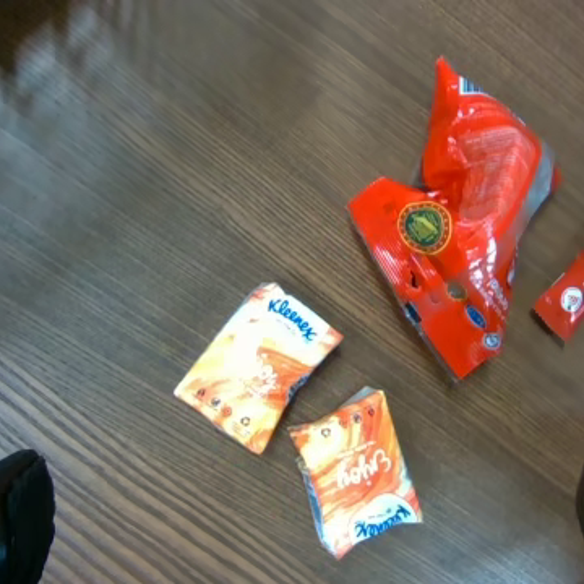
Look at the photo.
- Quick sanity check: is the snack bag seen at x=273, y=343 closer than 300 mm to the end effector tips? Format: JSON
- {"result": true}
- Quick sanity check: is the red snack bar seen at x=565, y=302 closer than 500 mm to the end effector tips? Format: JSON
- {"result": true}
